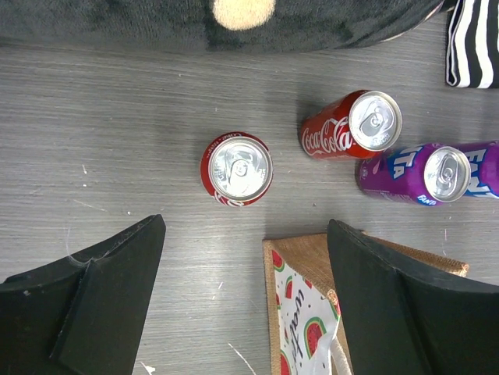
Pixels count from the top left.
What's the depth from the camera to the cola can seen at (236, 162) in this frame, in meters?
0.25
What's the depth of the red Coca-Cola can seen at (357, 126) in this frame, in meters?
0.27
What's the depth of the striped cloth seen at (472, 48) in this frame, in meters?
0.41
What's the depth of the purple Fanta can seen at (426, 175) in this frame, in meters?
0.29
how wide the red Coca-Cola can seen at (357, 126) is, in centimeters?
6
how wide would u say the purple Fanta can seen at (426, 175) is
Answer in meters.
0.06
